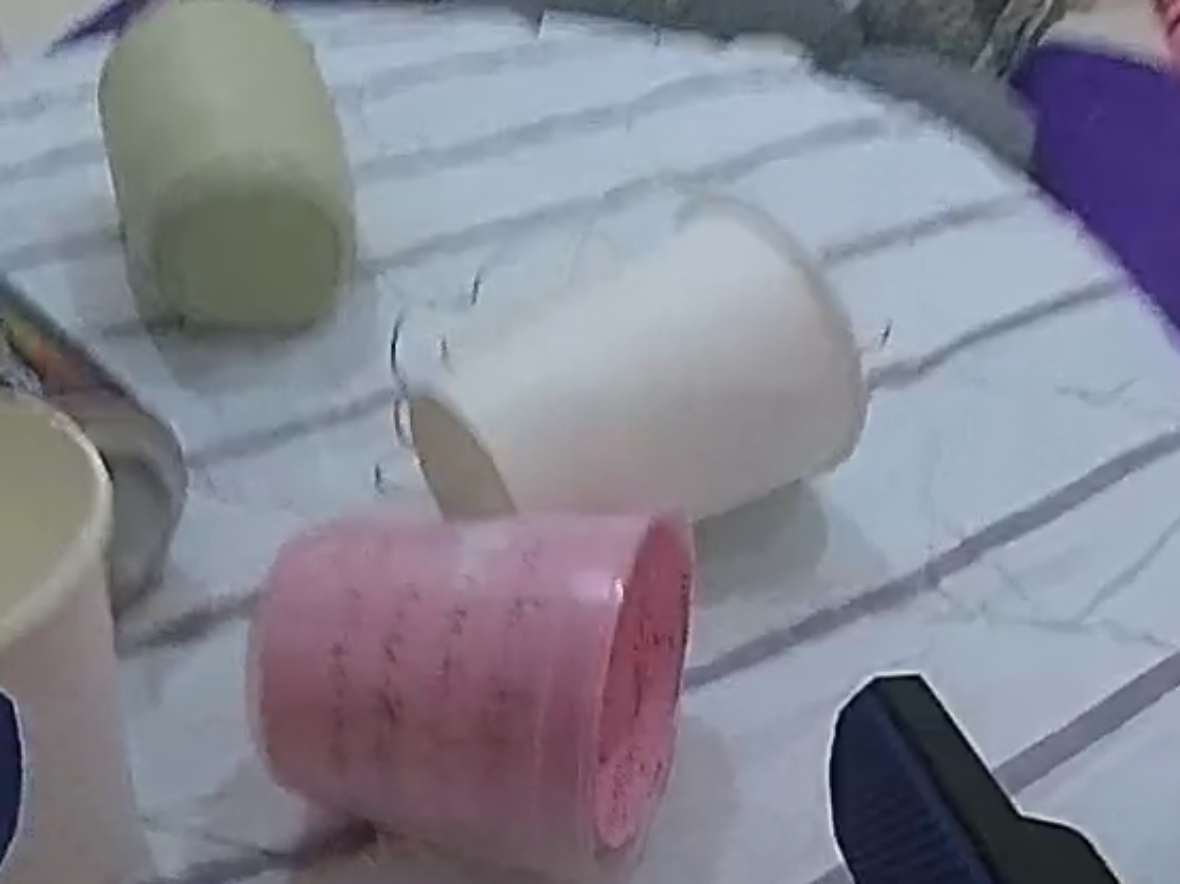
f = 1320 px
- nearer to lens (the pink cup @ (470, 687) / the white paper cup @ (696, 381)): the pink cup
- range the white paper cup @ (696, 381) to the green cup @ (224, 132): 16.3 cm
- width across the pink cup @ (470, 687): 5.8 cm
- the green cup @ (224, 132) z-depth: 36.9 cm
